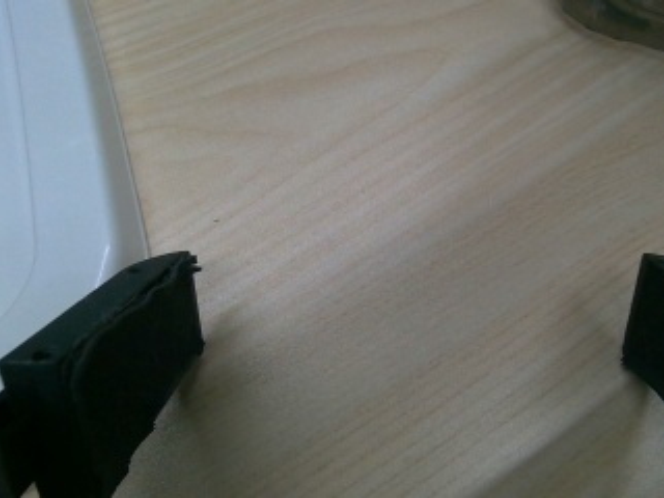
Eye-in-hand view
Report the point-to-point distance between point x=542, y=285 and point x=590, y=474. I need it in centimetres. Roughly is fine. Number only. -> 4
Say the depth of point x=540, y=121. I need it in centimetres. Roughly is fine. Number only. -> 12
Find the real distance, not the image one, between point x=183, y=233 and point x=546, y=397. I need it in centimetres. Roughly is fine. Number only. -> 9
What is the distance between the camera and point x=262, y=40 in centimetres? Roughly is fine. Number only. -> 14
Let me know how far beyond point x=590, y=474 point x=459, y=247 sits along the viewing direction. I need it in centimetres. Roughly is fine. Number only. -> 2
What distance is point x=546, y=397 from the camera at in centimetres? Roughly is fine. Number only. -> 9
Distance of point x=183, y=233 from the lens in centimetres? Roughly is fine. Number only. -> 12
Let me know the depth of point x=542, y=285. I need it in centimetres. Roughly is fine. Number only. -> 10
